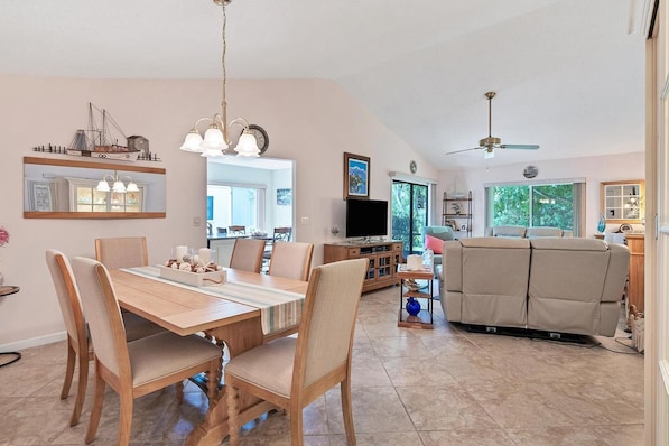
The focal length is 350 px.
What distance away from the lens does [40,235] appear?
3.16 meters

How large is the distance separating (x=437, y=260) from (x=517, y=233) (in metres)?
2.40

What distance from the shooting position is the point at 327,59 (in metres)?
3.95

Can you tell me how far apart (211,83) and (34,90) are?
1599 mm

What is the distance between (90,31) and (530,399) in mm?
3958

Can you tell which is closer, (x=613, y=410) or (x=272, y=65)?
(x=613, y=410)

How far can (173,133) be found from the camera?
3.83 meters

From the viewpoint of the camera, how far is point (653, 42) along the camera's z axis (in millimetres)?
1450

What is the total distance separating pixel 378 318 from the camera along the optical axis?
4032 mm

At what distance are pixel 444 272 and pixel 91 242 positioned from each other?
3482mm

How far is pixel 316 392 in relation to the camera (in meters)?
1.65

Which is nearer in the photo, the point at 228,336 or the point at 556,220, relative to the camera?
the point at 228,336

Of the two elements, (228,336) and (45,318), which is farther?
(45,318)

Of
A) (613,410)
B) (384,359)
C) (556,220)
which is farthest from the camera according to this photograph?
(556,220)

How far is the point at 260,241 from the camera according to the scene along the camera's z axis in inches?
121

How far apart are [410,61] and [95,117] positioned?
11.5 feet

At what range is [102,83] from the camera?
3.40 m

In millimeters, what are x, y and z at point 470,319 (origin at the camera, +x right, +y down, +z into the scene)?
(1342, 958, 3497)

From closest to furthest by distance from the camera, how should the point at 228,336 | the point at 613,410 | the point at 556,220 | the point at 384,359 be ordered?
1. the point at 228,336
2. the point at 613,410
3. the point at 384,359
4. the point at 556,220

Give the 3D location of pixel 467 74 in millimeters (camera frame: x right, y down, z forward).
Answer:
(1720, -1915, 4519)

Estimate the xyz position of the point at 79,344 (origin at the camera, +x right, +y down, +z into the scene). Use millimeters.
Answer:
(-1403, 667, 1933)

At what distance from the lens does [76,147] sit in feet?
10.7

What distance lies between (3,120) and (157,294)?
241 centimetres
